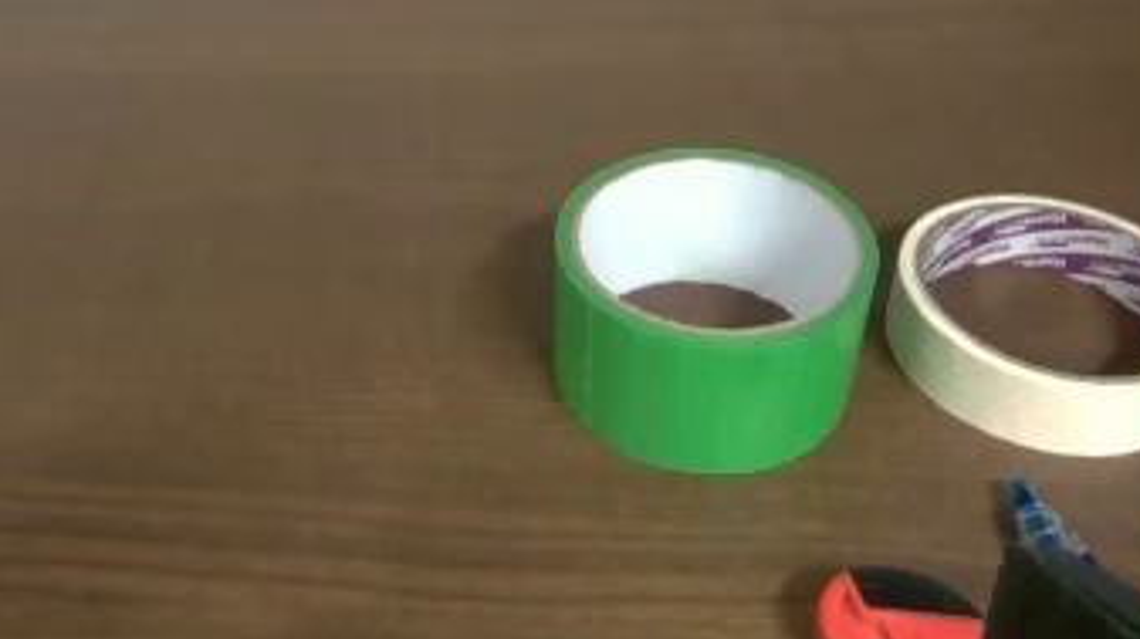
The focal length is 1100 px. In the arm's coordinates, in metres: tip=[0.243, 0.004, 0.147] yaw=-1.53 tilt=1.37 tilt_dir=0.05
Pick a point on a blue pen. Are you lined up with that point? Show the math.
Blue pen: at (1043, 518)
Spot straight below the gripper: below the image
Gap right in the image ≈ 0.139 m
Gap up in the image ≈ 0.121 m
Image right, in the arm's axes = (cos(yaw), sin(yaw)) = (cos(-1.53), sin(-1.53)) = (0.041, -0.999)
Image up, in the arm's axes = (-sin(yaw), cos(yaw)) = (0.999, 0.041)
Move = gap right * image right + gap up * image up = 0.139 * (0.041, -0.999) + 0.121 * (0.999, 0.041) = (0.127, -0.134) m
Target = tip + move = (0.243, 0.004) + (0.127, -0.134) = (0.370, -0.130) m
Length of the move = sqrt(0.127^2 + (-0.134)^2) = 0.185 m
Lined up (within 0.02 m)? 0.185 >= 0.02, so no
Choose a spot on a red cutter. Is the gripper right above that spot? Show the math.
Red cutter: at (901, 620)
Spot straight below the gripper: below the image
Gap right in the image ≈ 0.091 m
Gap up in the image ≈ 0.088 m
Image right, in the arm's axes = (cos(yaw), sin(yaw)) = (cos(-1.53), sin(-1.53)) = (0.041, -0.999)
Image up, in the arm's axes = (-sin(yaw), cos(yaw)) = (0.999, 0.041)
Move = gap right * image right + gap up * image up = 0.091 * (0.041, -0.999) + 0.088 * (0.999, 0.041) = (0.092, -0.087) m
Target = tip + move = (0.243, 0.004) + (0.092, -0.087) = (0.335, -0.083) m
Length of the move = sqrt(0.092^2 + (-0.087)^2) = 0.127 m
Lined up (within 0.02 m)? 0.127 >= 0.02, so no
